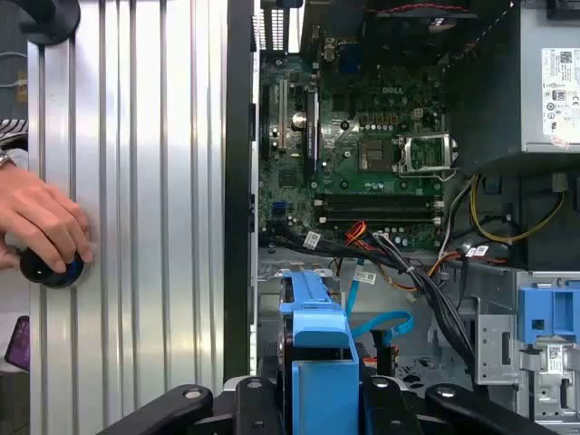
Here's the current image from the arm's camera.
Q: What is the depth value of the black knob at (50, 270)? No need to be exact. Tell me briefly.
A: 41 centimeters or so.
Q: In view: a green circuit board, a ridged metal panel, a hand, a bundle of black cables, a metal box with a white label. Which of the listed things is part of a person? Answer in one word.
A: Hand
Q: Tell me which of point (389, 358) and point (376, 166) is more distant from the lens. Tell me briefly.
A: Point (376, 166) is deeper.
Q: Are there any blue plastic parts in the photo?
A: Yes, there are several.
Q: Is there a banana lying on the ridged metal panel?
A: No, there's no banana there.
